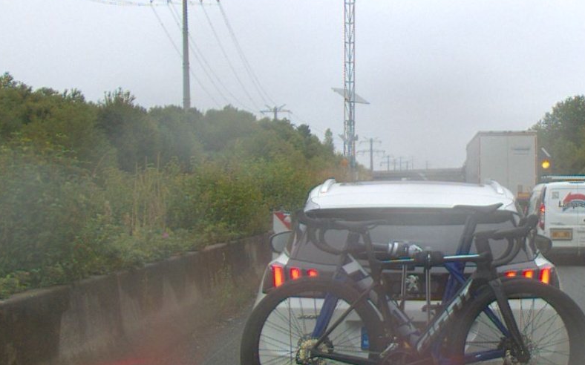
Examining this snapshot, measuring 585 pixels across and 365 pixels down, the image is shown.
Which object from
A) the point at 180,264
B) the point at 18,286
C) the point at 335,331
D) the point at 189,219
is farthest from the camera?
the point at 189,219

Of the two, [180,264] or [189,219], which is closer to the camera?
[180,264]

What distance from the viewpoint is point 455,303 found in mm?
5757

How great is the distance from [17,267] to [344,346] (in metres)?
3.76

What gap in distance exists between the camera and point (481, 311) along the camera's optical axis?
17.8 feet

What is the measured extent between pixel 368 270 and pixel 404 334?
1.66 ft

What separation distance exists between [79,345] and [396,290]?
373 centimetres

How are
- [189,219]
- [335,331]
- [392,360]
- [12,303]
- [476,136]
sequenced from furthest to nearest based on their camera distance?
[476,136] > [189,219] > [12,303] > [335,331] > [392,360]

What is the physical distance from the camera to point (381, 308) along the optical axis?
6.06 m

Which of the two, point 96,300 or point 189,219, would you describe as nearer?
point 96,300

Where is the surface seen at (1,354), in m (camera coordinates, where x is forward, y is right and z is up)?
(7.49, -1.74, -0.99)

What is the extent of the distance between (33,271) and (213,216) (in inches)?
344

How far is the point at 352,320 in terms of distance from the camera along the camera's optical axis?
602 centimetres

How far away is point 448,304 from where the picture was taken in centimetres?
608

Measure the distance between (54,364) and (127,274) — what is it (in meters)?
2.31

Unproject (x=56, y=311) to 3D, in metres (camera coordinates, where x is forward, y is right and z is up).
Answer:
(8.61, -1.63, -0.86)

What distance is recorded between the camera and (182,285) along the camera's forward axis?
12.9 m

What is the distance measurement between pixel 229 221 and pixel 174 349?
20.7 feet

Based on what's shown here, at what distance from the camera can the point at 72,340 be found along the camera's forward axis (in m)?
8.94

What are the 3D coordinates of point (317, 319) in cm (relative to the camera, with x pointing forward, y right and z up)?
(621, 13, -67)

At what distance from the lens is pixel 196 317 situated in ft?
43.5

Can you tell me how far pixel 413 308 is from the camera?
20.2 ft
